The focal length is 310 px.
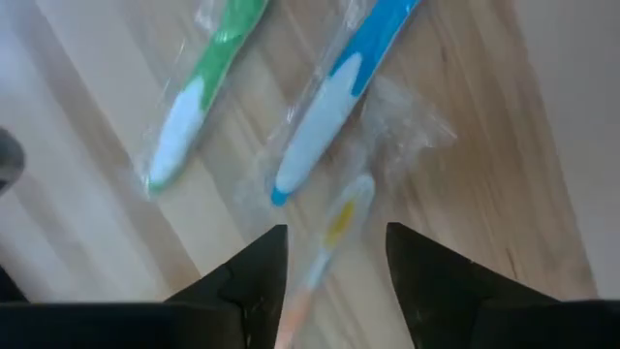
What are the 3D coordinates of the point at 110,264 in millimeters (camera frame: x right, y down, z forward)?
(-135, 58, 208)

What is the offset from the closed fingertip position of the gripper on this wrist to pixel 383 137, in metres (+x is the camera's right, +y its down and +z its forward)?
(0.015, -0.033, 0.002)

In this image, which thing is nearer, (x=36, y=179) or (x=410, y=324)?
(x=410, y=324)

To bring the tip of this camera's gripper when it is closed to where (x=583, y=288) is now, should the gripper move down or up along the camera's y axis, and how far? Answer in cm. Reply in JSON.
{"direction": "down", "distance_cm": 1.9}

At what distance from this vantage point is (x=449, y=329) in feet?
0.224

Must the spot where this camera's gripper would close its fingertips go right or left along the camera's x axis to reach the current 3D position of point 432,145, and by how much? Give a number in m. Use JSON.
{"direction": "right", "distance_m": 0.031}

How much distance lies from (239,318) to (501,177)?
0.092m

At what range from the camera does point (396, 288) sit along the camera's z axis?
0.318 feet

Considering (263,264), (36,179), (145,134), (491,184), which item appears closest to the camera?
(263,264)

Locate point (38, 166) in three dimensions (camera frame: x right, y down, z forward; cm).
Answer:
(-17.2, -0.7, 19.5)

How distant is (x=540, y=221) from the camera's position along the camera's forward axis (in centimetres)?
10.3

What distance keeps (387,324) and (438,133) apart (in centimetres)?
9.1

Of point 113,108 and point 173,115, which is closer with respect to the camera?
point 173,115

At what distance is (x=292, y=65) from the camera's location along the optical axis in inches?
4.46

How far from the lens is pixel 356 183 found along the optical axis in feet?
0.400

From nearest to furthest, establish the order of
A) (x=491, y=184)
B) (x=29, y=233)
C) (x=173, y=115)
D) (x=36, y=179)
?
(x=491, y=184), (x=173, y=115), (x=36, y=179), (x=29, y=233)

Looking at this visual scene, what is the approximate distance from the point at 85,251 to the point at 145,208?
0.272ft

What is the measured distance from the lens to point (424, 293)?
0.259ft

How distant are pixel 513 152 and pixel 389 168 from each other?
0.039 meters

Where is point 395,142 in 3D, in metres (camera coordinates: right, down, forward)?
(0.029, -0.013, 0.110)

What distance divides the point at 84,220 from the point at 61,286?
0.302 ft

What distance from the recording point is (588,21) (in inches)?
3.18

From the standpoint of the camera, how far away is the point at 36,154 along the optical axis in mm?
192

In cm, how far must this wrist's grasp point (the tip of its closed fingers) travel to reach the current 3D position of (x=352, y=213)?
2.0

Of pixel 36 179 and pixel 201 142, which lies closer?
pixel 201 142

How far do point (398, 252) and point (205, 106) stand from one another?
9.2cm

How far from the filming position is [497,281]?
6.5 cm
